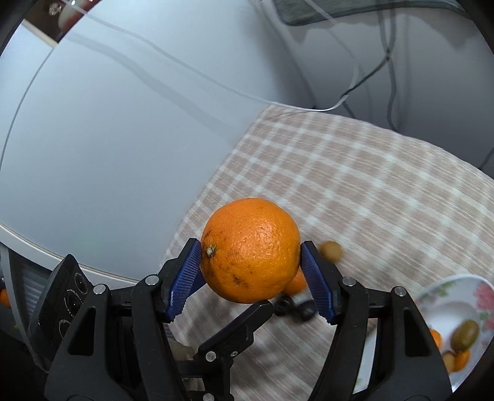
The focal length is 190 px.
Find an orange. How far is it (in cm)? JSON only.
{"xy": [250, 250], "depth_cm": 9.9}
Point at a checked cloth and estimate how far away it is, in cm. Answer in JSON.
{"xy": [354, 184], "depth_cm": 20.0}
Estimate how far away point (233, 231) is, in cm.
10.5
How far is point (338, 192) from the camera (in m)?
0.209
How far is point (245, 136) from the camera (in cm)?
35.5
